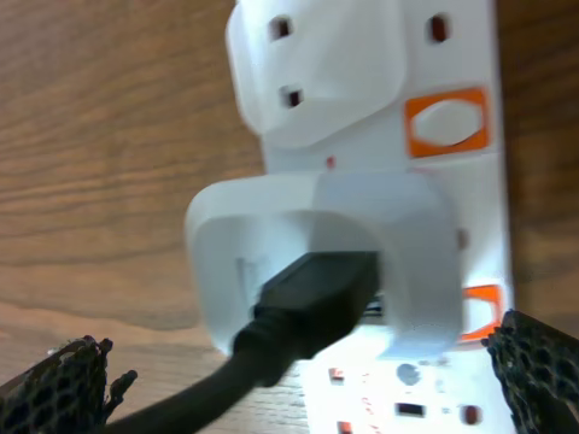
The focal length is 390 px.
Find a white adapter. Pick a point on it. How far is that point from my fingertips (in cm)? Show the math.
Where the fingertips would meet: pixel (283, 359), depth: about 9.5 cm
White adapter: pixel (364, 74), depth: about 10.0 cm
Ahead = object depth - fingertip depth = 10.0 - 9.5 = 0.5 cm
Right of the fingertips: about 2.1 cm
Down from the fingertips: about -7.1 cm
Total distance = sqrt(ahead^2 + right^2 + down^2) = sqrt(0.5^2 + 2.1^2 + (-7.1)^2) = 7.4 cm
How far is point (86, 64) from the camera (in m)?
0.17
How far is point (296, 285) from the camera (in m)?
0.06
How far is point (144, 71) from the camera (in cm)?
15.8
